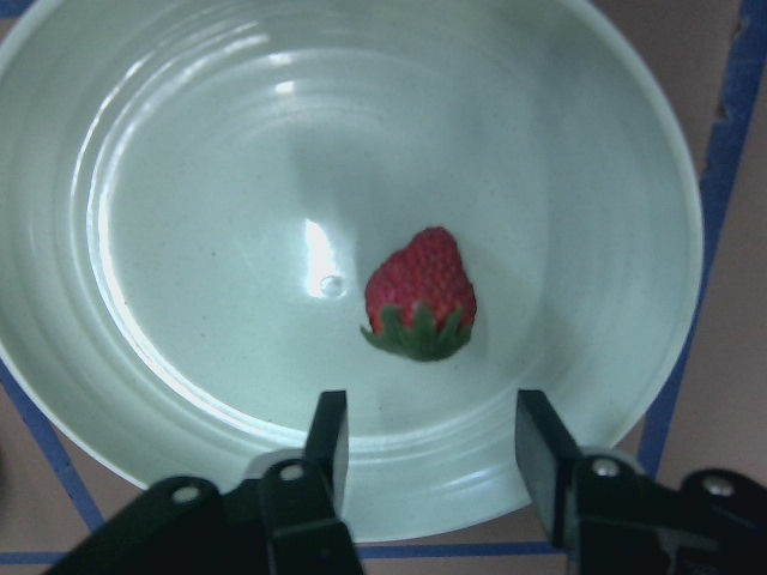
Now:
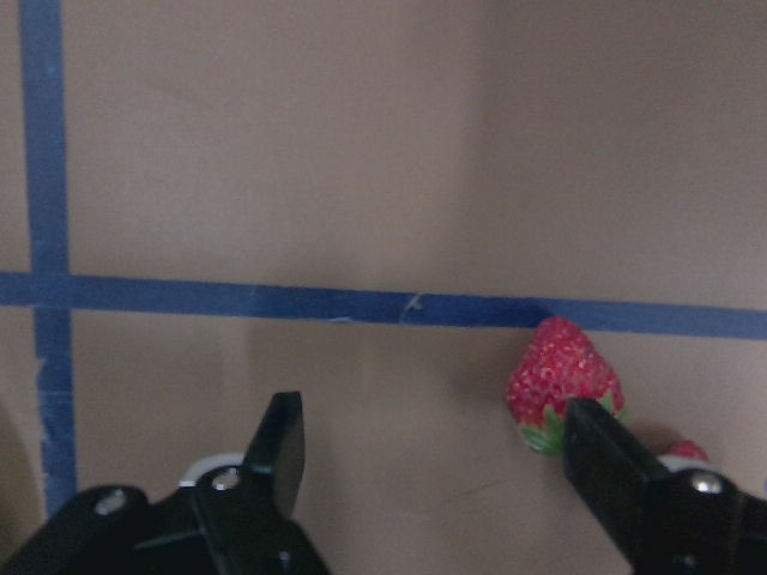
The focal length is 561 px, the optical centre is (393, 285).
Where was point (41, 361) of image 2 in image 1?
[742, 28]
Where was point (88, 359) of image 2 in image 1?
out of view
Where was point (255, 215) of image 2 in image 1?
out of view
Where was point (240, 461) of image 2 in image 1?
on the gripper
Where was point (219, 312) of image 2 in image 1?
out of view
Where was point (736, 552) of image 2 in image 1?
on the gripper
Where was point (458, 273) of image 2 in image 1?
out of view
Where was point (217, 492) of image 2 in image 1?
on the gripper
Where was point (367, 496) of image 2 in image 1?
out of view
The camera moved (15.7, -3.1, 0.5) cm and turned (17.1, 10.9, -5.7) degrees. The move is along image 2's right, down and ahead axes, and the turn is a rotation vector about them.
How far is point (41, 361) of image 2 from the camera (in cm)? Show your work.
Match in image 1: (742, 28)
Lens distortion: small
Without the rotation = (742, 28) rotated by (-17.1, -10.9, 5.7) degrees = (601, 249)
Disparity in x = 601 − 41 = 560 px
Pixels from centre = 601 − 393 = 208 px
Depth = (focal length × move right − pixels from centre × move ahead) ÷ disparity = (561 × 15.7 − 208 × 0.5) ÷ 560 = (8807.7 − 104) ÷ 560 = 8703.7 ÷ 560 = 15.5 cm
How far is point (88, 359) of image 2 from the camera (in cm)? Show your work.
Match in image 1: out of view, so can't triangulate
Depth ≈ 15.6 cm
